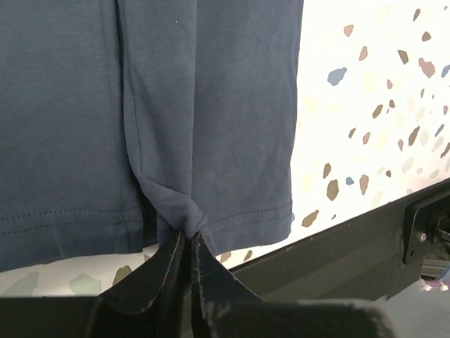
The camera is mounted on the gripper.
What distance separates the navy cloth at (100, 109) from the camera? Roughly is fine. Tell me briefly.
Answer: Approximately 143 millimetres.
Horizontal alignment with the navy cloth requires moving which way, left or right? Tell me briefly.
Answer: left
